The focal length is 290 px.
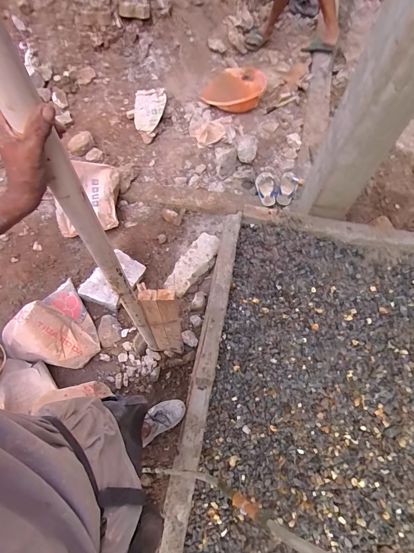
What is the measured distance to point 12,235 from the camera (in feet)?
4.775

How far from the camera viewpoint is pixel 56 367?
1.162 meters

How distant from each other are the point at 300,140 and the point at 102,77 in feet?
4.168

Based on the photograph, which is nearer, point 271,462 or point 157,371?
point 271,462

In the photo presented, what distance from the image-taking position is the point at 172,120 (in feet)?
6.327

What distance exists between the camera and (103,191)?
5.173 feet

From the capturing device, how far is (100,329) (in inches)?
50.37

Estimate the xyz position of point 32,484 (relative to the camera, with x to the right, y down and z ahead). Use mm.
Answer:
(-164, 196, 237)

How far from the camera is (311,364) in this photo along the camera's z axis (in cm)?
117.9

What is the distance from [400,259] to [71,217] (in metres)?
1.456

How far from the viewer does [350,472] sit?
3.322ft

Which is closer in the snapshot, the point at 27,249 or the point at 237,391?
the point at 237,391

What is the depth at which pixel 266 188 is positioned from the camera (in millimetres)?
1788

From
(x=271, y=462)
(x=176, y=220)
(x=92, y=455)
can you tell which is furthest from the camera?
(x=176, y=220)

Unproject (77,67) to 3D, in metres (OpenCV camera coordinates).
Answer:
(-0.771, -1.189, 1.826)

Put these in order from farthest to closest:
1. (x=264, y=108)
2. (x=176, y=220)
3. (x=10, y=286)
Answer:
(x=264, y=108) > (x=176, y=220) > (x=10, y=286)

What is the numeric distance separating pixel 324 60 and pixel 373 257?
4.474 ft

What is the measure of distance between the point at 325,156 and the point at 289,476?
1.294 metres

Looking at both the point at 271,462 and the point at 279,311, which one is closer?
the point at 271,462

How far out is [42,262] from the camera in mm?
1424

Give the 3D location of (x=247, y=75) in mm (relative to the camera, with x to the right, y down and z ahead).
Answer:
(223, -1175, 1993)

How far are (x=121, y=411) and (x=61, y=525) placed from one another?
1.113 ft

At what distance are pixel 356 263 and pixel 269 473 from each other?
1006 mm
